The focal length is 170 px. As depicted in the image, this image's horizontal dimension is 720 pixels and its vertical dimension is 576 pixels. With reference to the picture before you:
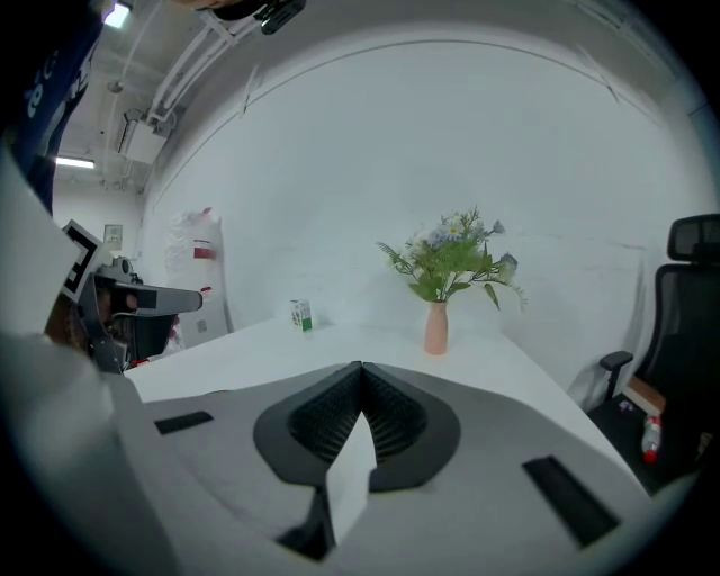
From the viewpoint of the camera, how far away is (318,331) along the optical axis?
0.563 metres

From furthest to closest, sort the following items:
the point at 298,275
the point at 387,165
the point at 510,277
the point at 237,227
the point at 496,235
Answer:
the point at 237,227 > the point at 298,275 > the point at 387,165 > the point at 496,235 > the point at 510,277

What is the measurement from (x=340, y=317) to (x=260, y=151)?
956 mm

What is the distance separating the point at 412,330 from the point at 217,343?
639 mm

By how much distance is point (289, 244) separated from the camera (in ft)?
2.193

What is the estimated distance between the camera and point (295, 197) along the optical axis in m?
0.641

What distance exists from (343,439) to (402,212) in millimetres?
561

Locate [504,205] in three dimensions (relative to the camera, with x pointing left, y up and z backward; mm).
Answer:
(-447, 241, -412)

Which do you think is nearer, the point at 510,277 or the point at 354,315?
the point at 510,277

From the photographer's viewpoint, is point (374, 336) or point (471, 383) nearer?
point (471, 383)

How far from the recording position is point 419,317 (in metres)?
0.535

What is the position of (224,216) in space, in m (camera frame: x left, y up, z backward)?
(0.823, 0.392, -0.815)

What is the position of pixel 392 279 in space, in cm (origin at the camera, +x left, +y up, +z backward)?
(-9.9, 0.8, -55.1)

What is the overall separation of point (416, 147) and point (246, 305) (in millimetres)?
1038

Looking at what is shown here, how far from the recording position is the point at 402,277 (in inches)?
21.27

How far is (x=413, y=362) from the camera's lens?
1.168ft

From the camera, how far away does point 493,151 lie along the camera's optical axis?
1.300 ft

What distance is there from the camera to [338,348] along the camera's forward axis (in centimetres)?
44.7

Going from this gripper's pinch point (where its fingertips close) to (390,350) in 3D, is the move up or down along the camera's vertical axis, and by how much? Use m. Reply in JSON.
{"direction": "down", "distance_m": 0.126}

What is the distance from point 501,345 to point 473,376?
183mm

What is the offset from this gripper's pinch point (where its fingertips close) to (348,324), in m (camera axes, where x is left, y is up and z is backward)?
(0.044, -0.105, -0.509)

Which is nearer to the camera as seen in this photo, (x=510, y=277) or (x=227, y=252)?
(x=510, y=277)

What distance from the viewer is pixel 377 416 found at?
0.086m

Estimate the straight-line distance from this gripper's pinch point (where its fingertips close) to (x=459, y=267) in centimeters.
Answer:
27.3

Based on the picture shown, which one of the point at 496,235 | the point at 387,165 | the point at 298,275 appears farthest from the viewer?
the point at 298,275

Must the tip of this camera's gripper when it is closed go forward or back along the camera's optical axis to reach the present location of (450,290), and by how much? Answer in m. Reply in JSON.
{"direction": "forward", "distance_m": 0.241}

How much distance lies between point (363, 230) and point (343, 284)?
203 millimetres
